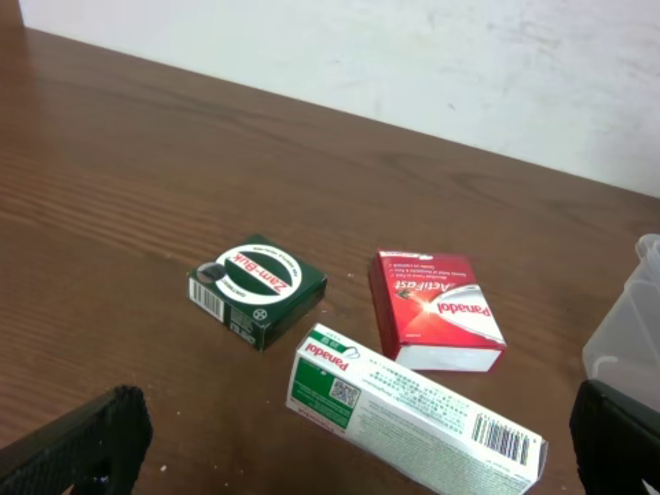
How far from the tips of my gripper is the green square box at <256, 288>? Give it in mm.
It's 193 mm.

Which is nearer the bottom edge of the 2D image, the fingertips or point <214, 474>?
Point <214, 474> is closer to the bottom edge than the fingertips.

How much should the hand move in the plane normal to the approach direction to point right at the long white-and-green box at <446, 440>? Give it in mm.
To center the long white-and-green box at <446, 440> on the tool axis, the gripper moves 44 mm right and 93 mm down.

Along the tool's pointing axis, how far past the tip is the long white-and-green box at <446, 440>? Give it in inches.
I'd say 3 in.

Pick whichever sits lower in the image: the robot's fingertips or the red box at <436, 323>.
The robot's fingertips are lower in the image.

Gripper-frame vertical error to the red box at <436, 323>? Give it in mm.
For the arm to point straight at the red box at <436, 323>, its up/down shift in gripper coordinates is 94 mm down.

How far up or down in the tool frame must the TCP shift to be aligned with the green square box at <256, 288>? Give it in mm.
In the gripper's own frame, the vertical correction needed to align with the green square box at <256, 288> is 73 mm down.

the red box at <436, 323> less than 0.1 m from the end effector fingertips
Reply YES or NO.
NO.

